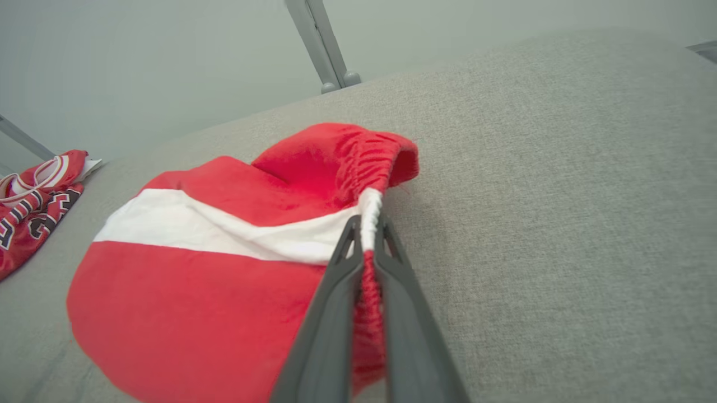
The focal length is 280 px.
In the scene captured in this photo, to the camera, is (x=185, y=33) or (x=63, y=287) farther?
(x=185, y=33)

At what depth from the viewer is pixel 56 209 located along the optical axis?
0.380 meters

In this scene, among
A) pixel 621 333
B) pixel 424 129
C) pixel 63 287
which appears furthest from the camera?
pixel 63 287

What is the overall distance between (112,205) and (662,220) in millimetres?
527

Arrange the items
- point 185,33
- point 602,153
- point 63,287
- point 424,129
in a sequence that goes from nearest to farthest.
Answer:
point 602,153 → point 424,129 → point 63,287 → point 185,33

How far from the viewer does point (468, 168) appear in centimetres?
20.7

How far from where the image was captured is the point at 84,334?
14.5cm

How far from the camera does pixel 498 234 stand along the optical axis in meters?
0.170

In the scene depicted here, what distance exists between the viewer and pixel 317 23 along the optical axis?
1.861 ft

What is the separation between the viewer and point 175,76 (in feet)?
2.130

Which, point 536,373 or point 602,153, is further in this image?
point 602,153

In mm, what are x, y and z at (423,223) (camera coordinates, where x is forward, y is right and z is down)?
(190, 44, 16)

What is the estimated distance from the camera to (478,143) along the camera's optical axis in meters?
0.218

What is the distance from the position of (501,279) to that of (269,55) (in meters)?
0.648

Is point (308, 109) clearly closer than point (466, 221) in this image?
No

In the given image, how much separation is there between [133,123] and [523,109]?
937mm

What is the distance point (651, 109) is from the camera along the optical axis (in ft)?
0.631

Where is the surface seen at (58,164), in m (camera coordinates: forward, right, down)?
(0.435, -0.498, -0.058)

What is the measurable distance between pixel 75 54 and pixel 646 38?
40.05 inches

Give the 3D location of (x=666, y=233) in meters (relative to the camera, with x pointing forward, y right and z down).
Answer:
(0.142, 0.165, 0.018)

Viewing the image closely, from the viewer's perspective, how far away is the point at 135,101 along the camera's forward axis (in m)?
0.700

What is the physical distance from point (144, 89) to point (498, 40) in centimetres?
84.1

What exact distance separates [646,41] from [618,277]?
0.857 feet
